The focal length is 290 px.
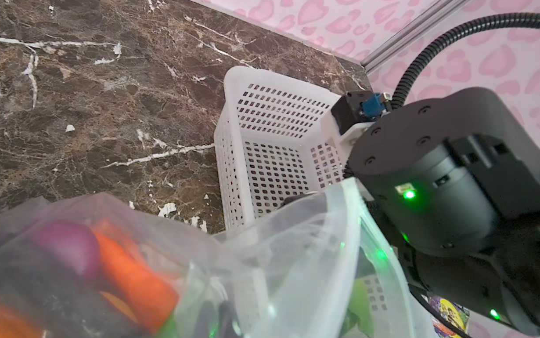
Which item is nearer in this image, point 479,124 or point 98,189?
point 479,124

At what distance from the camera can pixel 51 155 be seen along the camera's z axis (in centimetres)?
28.7

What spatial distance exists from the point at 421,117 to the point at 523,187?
0.050 metres

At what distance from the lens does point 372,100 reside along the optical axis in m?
0.273

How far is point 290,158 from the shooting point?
53.0cm

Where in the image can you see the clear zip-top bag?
[264,297]

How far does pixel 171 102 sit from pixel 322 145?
274 mm

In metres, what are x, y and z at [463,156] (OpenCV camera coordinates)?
(0.085, -0.006, 0.153)

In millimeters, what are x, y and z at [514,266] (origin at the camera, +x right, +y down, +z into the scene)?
(117, 44, 174)

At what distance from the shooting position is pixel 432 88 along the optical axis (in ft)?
2.706

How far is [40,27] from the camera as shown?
324mm

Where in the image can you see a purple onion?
(71,249)

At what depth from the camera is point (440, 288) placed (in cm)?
20.7

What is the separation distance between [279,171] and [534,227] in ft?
1.181

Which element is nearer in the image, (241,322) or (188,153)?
(241,322)

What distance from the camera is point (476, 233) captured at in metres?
0.168

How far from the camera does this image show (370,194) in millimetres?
180

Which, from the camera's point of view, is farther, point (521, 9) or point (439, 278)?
point (521, 9)

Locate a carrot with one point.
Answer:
[135, 274]

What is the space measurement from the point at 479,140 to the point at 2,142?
0.384 meters
